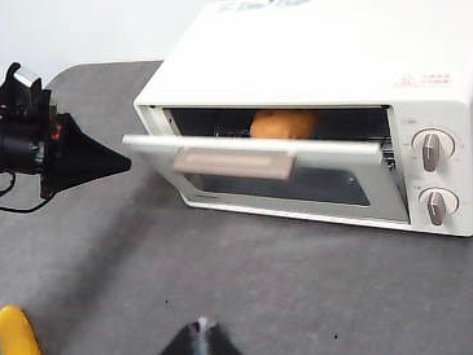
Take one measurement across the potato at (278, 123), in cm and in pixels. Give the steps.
Real size: about 6.7 cm
Edges: (252, 123), (315, 125)
Apparent size = sqrt((315 - 252)^2 + (125 - 123)^2) = 63 px
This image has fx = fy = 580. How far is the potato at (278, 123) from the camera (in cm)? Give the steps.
Distance = focal length * real size / apparent size = 580 * 6.7 / 63 = 61.7 cm
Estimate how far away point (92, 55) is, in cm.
119.9
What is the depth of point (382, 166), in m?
0.58
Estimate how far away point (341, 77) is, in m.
0.57
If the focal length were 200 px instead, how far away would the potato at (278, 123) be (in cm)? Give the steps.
Distance = focal length * real size / apparent size = 200 * 6.7 / 63 = 21.3 cm
